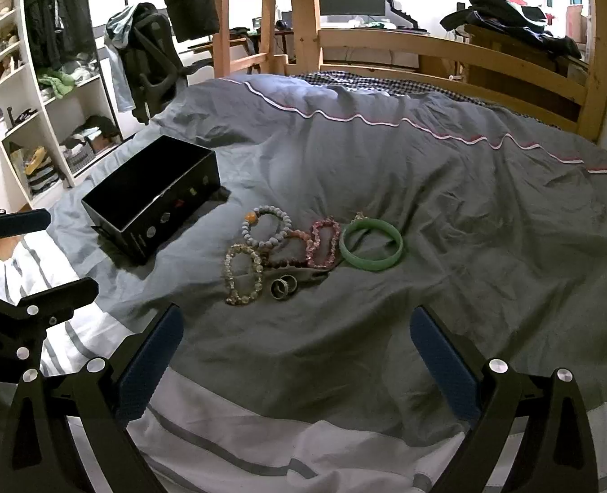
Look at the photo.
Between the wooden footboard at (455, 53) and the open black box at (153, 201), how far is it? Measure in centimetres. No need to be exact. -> About 91 cm.
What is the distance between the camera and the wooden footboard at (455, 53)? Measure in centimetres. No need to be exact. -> Roughly 61 cm.
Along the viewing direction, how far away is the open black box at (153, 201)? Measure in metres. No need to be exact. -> Around 0.28 m.
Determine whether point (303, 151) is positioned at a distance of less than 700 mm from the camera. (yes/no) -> yes
